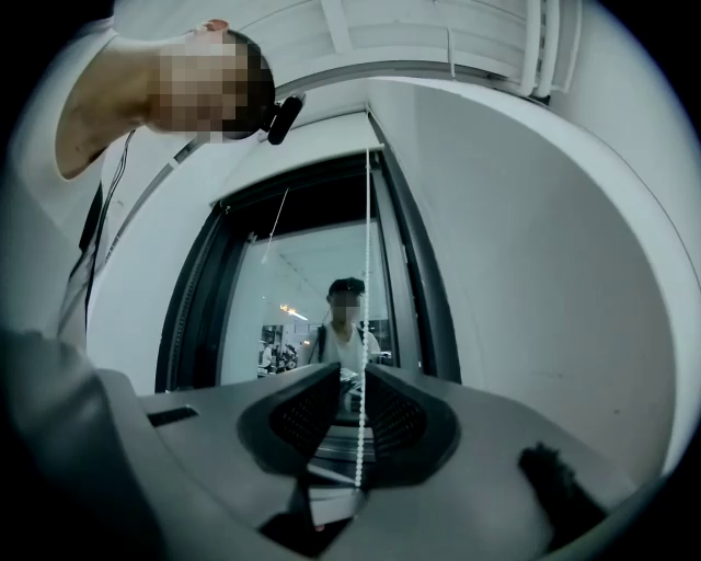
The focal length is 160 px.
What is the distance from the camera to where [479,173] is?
0.112 metres

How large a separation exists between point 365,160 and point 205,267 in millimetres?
700

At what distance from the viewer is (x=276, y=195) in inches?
21.43

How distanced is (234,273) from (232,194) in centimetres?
34.0

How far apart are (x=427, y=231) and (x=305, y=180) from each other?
0.472m

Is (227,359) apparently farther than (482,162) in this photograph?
Yes

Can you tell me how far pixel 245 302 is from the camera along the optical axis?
23.80 inches

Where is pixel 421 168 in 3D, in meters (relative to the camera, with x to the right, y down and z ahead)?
(0.131, -0.210, 0.258)

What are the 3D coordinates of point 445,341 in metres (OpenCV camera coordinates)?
(0.133, 0.084, 0.206)

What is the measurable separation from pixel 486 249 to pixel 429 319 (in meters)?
0.130

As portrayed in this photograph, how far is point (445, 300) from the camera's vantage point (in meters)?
0.230

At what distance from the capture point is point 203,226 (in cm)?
52.7

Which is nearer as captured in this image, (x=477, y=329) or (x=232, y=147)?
(x=477, y=329)

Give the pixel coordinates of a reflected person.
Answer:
[345, 330]

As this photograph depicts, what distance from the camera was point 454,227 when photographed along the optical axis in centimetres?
18.8

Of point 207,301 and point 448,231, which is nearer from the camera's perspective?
point 448,231

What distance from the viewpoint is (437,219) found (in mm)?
236

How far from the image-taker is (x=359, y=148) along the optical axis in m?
0.465
